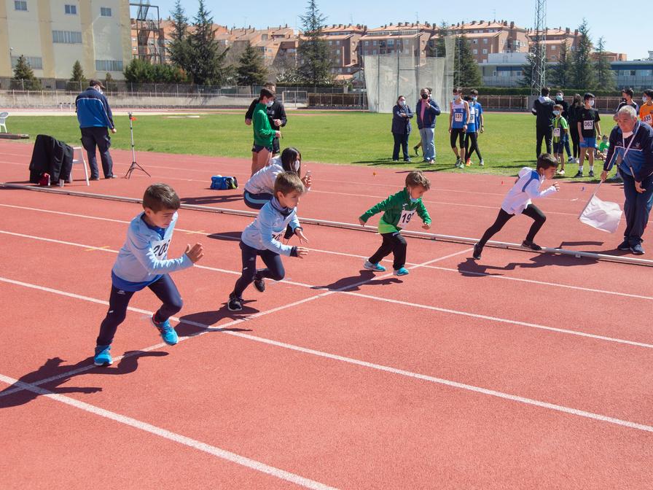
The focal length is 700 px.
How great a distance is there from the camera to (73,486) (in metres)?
3.99

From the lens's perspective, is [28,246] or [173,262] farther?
[28,246]

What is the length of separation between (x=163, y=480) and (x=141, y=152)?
22.5m

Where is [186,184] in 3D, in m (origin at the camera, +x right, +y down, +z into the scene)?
(-3.38, -1.47, 17.00)

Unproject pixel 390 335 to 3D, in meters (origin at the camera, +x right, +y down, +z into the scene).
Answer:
(0.60, 0.84, 6.58)

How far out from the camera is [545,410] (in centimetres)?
503

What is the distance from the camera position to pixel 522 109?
251ft

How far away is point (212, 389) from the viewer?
17.4 feet

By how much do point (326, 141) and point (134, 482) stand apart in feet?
89.5

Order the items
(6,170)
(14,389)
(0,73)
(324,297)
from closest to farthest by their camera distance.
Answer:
(14,389)
(324,297)
(6,170)
(0,73)

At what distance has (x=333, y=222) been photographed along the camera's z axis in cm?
1206

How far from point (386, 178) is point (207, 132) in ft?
68.6

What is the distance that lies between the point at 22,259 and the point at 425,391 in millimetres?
6364

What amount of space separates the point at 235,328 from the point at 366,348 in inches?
53.3

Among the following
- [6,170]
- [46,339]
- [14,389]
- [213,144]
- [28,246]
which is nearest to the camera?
[14,389]

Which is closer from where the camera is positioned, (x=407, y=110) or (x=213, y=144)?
(x=407, y=110)

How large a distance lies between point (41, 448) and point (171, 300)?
1.67 metres

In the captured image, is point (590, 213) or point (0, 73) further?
point (0, 73)

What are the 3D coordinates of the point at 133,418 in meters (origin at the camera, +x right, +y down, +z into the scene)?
(-1.32, 1.19, 4.82)

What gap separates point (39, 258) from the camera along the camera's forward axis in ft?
31.1

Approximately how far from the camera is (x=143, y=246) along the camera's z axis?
5.31m

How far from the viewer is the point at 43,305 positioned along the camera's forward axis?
7427mm

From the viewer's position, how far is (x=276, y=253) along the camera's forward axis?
23.3ft
